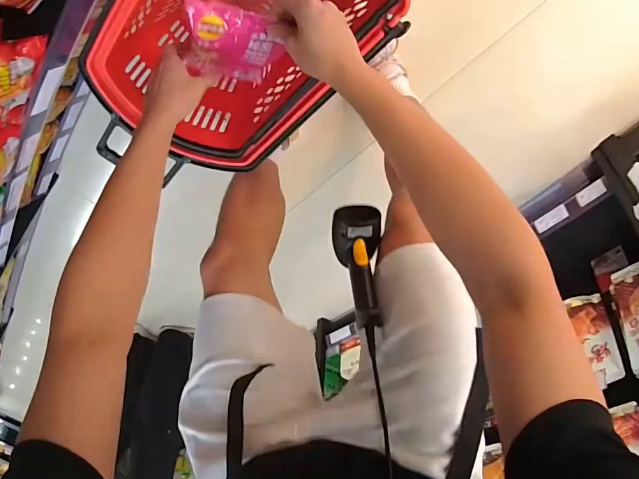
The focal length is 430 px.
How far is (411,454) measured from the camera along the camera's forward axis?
432 millimetres

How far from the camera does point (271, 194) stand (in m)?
0.804

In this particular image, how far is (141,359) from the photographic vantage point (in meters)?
1.593

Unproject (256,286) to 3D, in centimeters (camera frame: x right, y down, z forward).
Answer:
(-9.5, 7.2, 65.0)

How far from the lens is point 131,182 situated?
0.390 meters

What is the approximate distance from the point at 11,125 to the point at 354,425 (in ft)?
2.029

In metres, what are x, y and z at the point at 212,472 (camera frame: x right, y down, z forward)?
(-0.127, 0.300, 0.480)

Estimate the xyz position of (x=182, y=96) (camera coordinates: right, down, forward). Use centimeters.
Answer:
(-15.6, -16.8, 46.3)

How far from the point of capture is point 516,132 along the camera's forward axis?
0.984 meters

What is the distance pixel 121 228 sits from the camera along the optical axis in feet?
1.193

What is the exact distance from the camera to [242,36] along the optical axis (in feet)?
1.483

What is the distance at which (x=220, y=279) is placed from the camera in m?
0.625

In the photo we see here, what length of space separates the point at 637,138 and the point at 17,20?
140.6 cm

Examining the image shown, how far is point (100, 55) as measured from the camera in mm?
538
